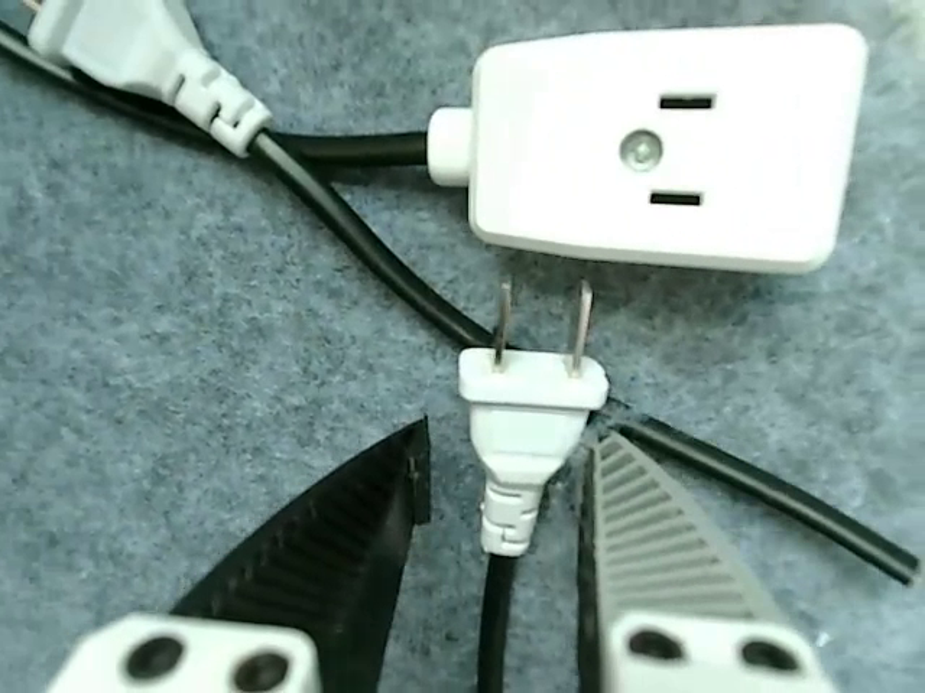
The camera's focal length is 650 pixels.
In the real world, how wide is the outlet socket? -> About 3.6 cm
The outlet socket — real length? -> About 6.8 cm
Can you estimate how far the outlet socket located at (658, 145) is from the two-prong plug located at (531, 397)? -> About 5.0 cm
